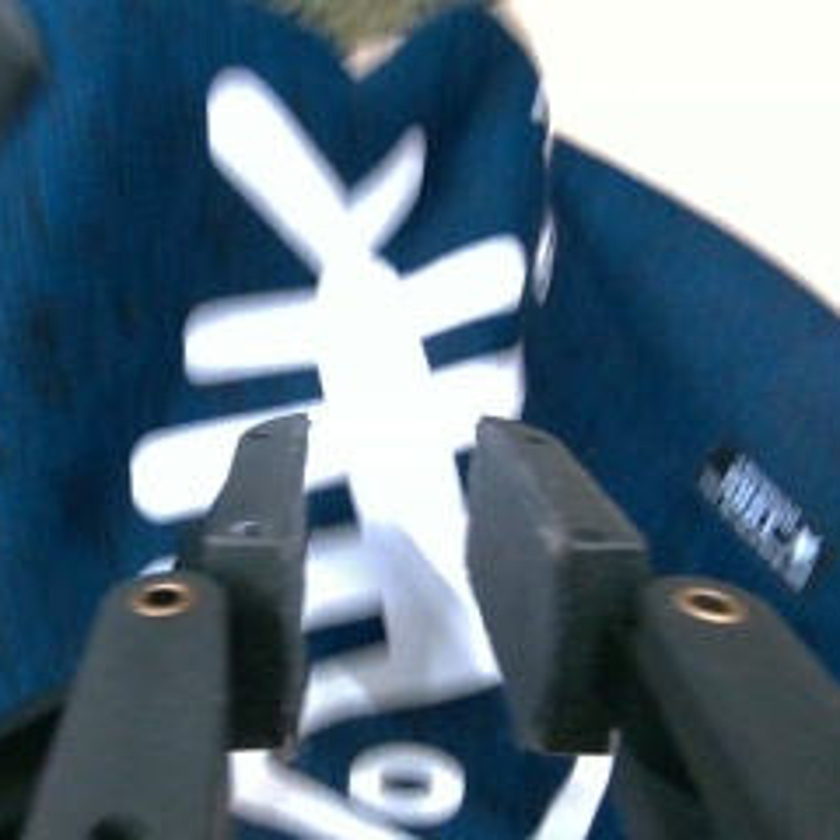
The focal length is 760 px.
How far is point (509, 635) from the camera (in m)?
0.086
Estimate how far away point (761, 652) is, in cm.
6.1
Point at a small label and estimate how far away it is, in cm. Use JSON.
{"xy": [764, 509], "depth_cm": 19.7}
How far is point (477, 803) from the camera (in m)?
0.189
